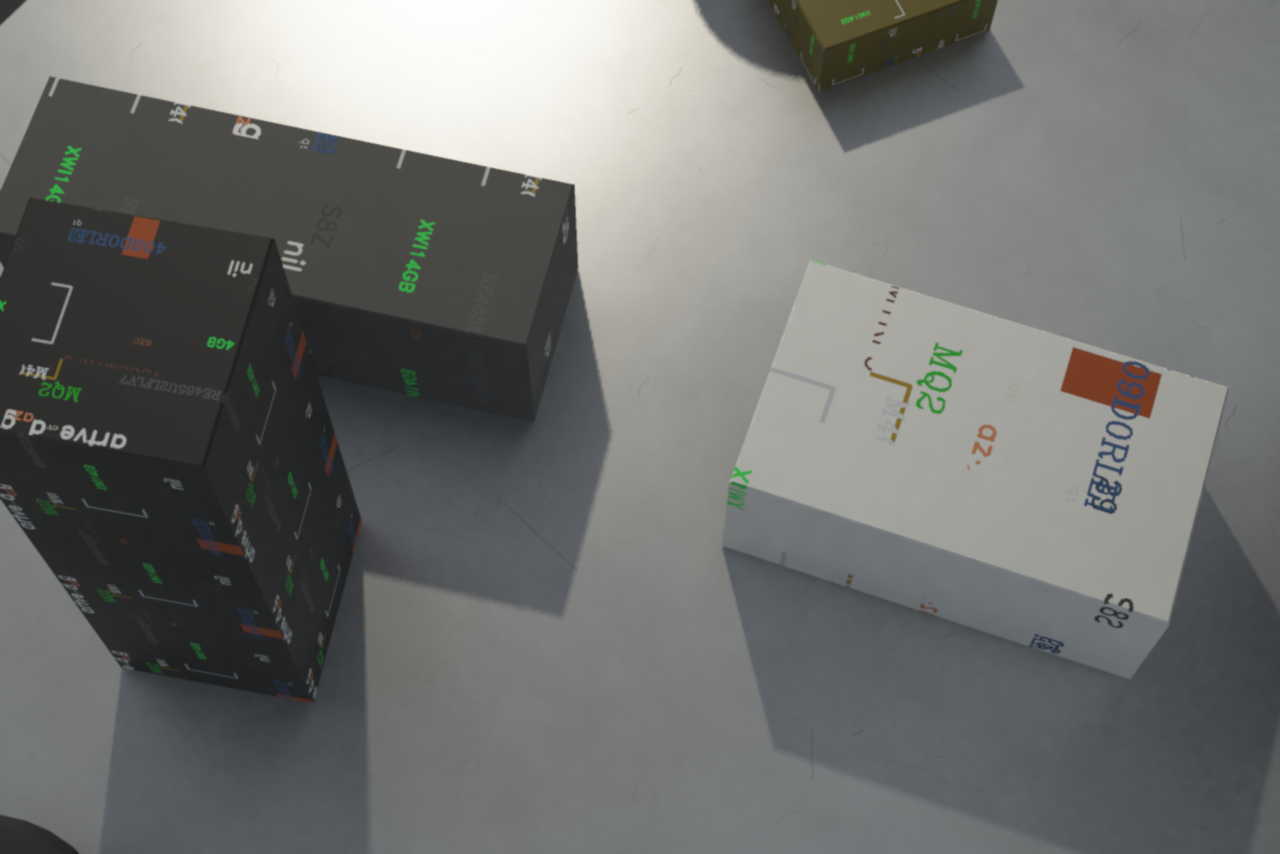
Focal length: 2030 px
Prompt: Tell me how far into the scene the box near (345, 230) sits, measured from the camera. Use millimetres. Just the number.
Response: 735

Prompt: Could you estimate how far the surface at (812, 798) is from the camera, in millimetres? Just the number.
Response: 712

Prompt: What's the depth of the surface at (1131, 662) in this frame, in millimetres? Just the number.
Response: 716

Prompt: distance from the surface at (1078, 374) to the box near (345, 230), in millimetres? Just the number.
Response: 267

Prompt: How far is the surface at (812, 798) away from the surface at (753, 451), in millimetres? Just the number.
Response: 124

